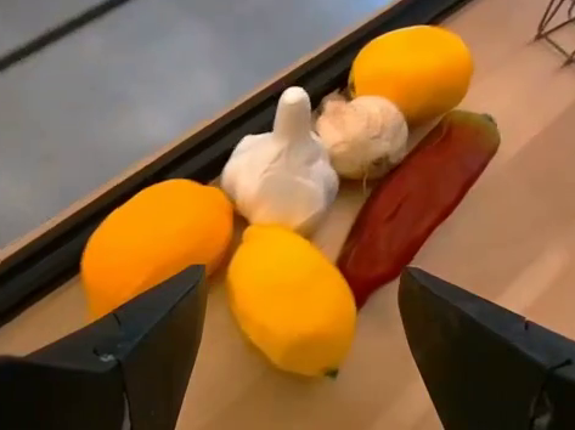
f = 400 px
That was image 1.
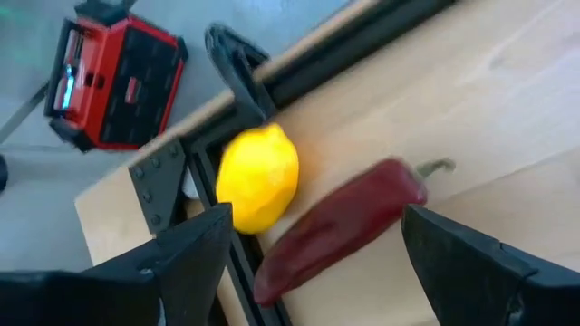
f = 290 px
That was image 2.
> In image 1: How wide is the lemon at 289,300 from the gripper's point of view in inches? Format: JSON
{"estimate_in": 2.4}
